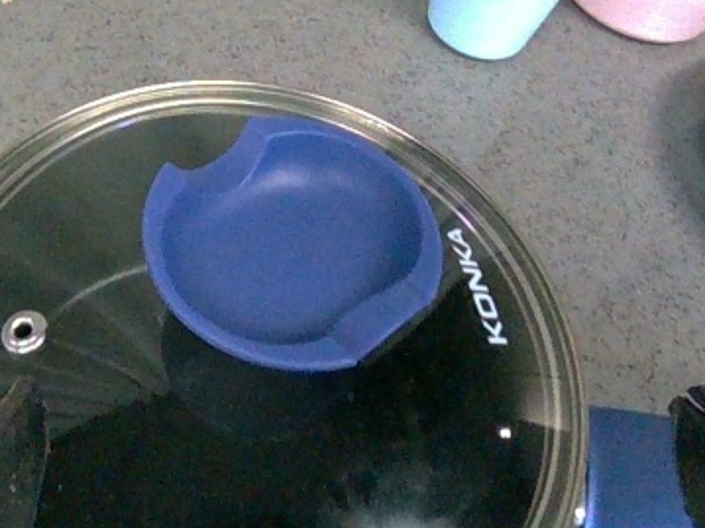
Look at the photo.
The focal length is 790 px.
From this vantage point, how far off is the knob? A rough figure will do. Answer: 167 millimetres
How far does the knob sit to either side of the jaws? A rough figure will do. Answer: 7 millimetres left
